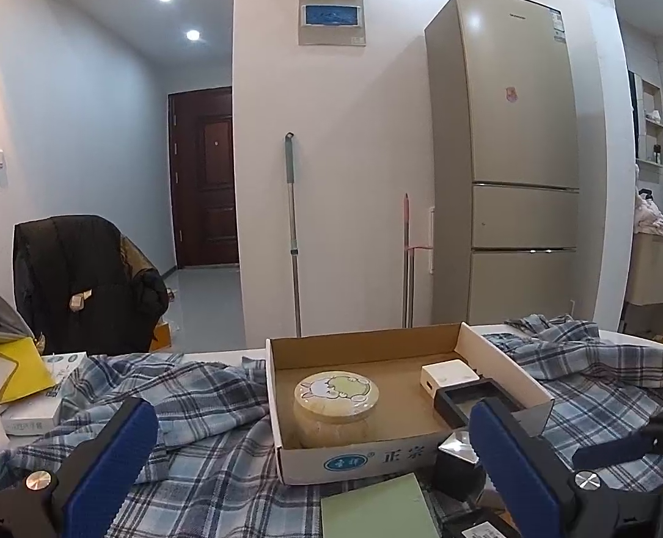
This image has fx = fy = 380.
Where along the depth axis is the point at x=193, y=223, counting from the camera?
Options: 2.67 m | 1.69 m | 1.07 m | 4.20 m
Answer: 4.20 m
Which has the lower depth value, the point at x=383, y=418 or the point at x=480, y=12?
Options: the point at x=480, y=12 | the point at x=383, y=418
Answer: the point at x=383, y=418
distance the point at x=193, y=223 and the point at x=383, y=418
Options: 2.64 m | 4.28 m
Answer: 4.28 m
